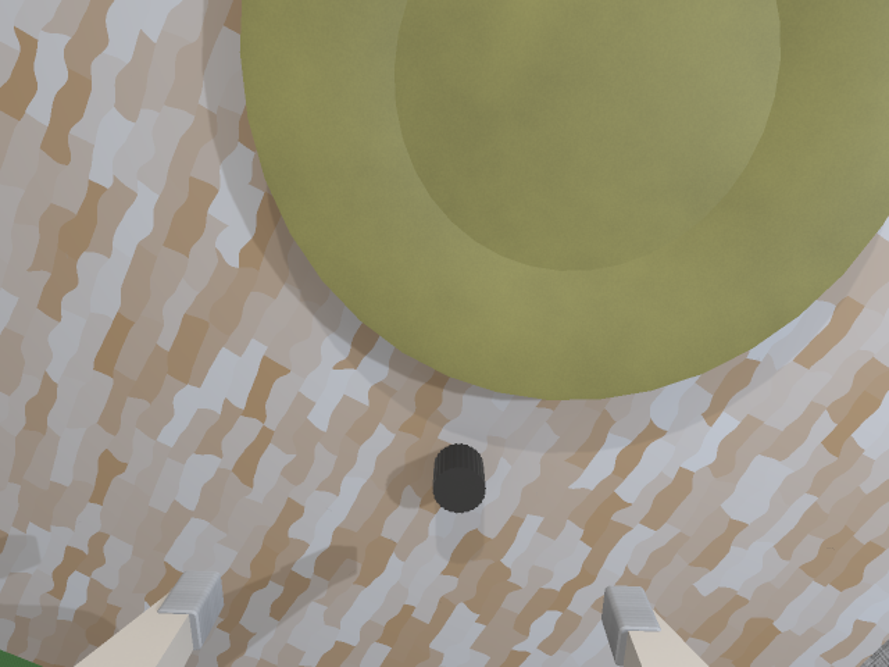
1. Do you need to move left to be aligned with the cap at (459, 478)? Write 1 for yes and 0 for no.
0
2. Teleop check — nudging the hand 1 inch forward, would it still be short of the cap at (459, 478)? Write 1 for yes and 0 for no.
1
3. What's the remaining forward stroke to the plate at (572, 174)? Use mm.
75 millimetres.
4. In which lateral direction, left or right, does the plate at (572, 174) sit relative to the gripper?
Confirmed: right.
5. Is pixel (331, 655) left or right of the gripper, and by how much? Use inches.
Probably 1.9 inches to the left.
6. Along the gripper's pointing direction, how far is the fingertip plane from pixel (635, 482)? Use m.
Roughly 0.083 metres.
